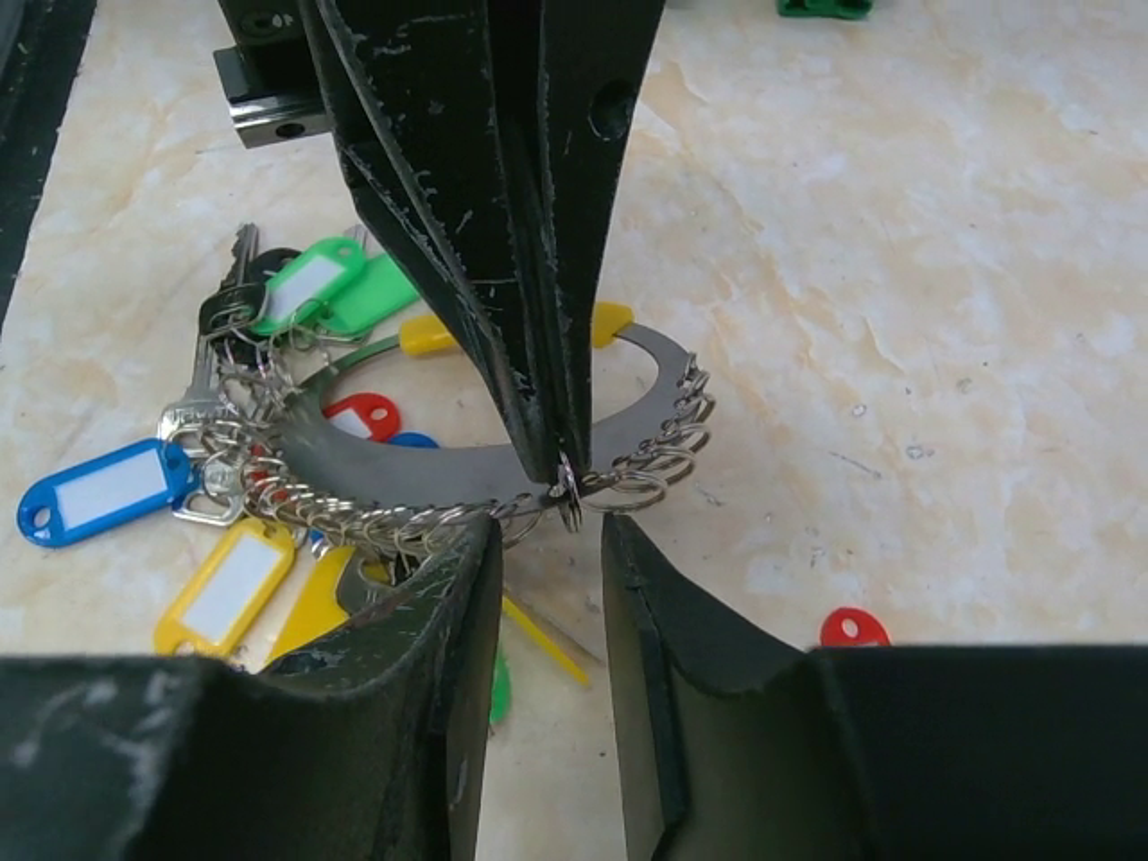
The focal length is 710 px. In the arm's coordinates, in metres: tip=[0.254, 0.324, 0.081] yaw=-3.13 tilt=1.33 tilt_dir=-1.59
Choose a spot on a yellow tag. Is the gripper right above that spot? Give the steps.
Yellow tag: pixel (248, 564)
Going straight down, the gripper lands at: (525, 605)
Gap right in the image: about -0.082 m
Gap up in the image: about 0.009 m
Image right, in the arm's axes = (cos(yaw), sin(yaw)) = (cos(-3.13), sin(-3.13)) = (-1.000, -0.012)
Image up, in the arm's axes = (-sin(yaw), cos(yaw)) = (0.012, -1.000)
Move = gap right * image right + gap up * image up = -0.082 * (-1.000, -0.012) + 0.009 * (0.012, -1.000) = (0.082, -0.008) m
New position = tip + move = (0.254, 0.324) + (0.082, -0.008) = (0.336, 0.316) m
Distance to move = sqrt(0.082^2 + (-0.008)^2) = 0.082 m
Lined up (within 0.02 m)? 0.082 >= 0.02, so no
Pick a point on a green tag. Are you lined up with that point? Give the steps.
Green tag: pixel (316, 277)
Going straight down, the gripper lands at: (525, 605)
Gap right in the image: about -0.076 m
Gap up in the image: about 0.107 m
Image right, in the arm's axes = (cos(yaw), sin(yaw)) = (cos(-3.13), sin(-3.13)) = (-1.000, -0.012)
Image up, in the arm's axes = (-sin(yaw), cos(yaw)) = (0.012, -1.000)
Move = gap right * image right + gap up * image up = -0.076 * (-1.000, -0.012) + 0.107 * (0.012, -1.000) = (0.077, -0.106) m
New position = tip + move = (0.254, 0.324) + (0.077, -0.106) = (0.331, 0.218) m
Distance to move = sqrt(0.077^2 + (-0.106)^2) = 0.131 m
Lined up (within 0.02 m)? 0.131 >= 0.02, so no
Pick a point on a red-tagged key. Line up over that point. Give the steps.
Red-tagged key: pixel (368, 417)
Going straight down, the gripper lands at: (525, 605)
Gap right in the image: about -0.053 m
Gap up in the image: about 0.059 m
Image right, in the arm's axes = (cos(yaw), sin(yaw)) = (cos(-3.13), sin(-3.13)) = (-1.000, -0.012)
Image up, in the arm's axes = (-sin(yaw), cos(yaw)) = (0.012, -1.000)
Move = gap right * image right + gap up * image up = -0.053 * (-1.000, -0.012) + 0.059 * (0.012, -1.000) = (0.054, -0.058) m
New position = tip + move = (0.254, 0.324) + (0.054, -0.058) = (0.308, 0.266) m
Distance to move = sqrt(0.054^2 + (-0.058)^2) = 0.079 m
Already lined up (within 0.02 m)? 0.079 >= 0.02, so no
